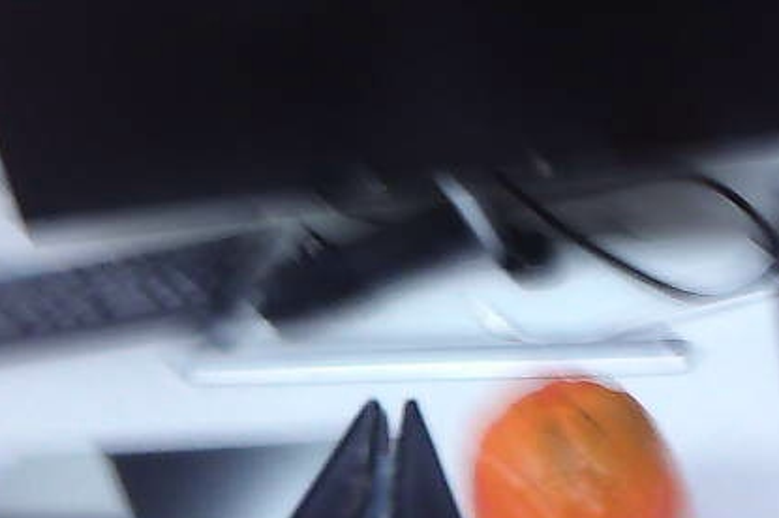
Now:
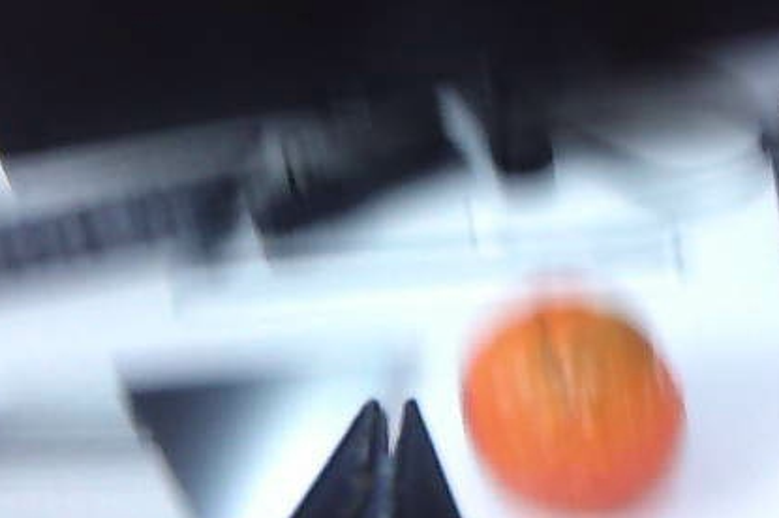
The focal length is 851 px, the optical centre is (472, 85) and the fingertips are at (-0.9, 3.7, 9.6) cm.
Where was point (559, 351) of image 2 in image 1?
[566, 431]
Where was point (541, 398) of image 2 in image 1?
[549, 475]
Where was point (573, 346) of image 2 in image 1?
[580, 427]
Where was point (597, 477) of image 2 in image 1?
out of view
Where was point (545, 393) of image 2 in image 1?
[552, 470]
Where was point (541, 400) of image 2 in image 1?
[549, 476]
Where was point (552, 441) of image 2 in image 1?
out of view
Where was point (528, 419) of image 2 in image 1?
[536, 494]
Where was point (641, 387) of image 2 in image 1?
[649, 473]
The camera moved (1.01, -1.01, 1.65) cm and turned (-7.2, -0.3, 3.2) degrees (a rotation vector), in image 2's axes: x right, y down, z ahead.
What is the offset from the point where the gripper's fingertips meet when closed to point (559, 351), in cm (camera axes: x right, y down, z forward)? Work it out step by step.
In image 1: (566, 431)
Lens distortion: small
With the camera's turn undone = (566, 431) rotated by (7.2, 0.3, -3.2) degrees = (582, 306)
Parallax in y = 306 − 351 = -45 px
Pixels from centre = 306 − 85 = 221 px
Depth = (focal length × move down − pixels from centre × move ahead) ÷ parallax = (851 × (-1.01) − 221 × 1.65) ÷ (-45) = (-859.51 − 364.65) ÷ (-45) = -1224.16 ÷ (-45) = 27.2 cm
Right of the camera = (x − centre x) × depth ÷ focal length = (559 − 472) × 27.2 ÷ 851 = 2.8 cm
Down from the camera = (y − centre y) × depth ÷ focal length = (351 − 85) × 27.2 ÷ 851 = 8.5 cm
From the fingertips = (right, down, depth) − fingertips = (2.8, 8.5, 27.2) − (-0.9, 3.7, 9.6) = (3.7, 4.8, 17.6) cm
Between the fingers? no
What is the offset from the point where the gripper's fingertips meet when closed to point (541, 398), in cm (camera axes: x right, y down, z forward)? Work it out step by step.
In image 1: (549, 475)
Lens distortion: small
With the camera's turn undone = (549, 475) rotated by (7.2, 0.3, -3.2) degrees = (568, 348)
Parallax in y = 348 − 398 = -50 px
Pixels from centre = 348 − 85 = 263 px
Depth = (focal length × move down − pixels from centre × move ahead) ÷ parallax = (851 × (-1.01) − 263 × 1.65) ÷ (-50) = (-859.51 − 433.95) ÷ (-50) = -1293.46 ÷ (-50) = 25.9 cm
Right of the camera = (x − centre x) × depth ÷ focal length = (541 − 472) × 25.9 ÷ 851 = 2.1 cm
Down from the camera = (y − centre y) × depth ÷ focal length = (398 − 85) × 25.9 ÷ 851 = 9.5 cm
From the fingertips = (right, down, depth) − fingertips = (2.1, 9.5, 25.9) − (-0.9, 3.7, 9.6) = (3.0, 5.8, 16.3) cm
Between the fingers? no
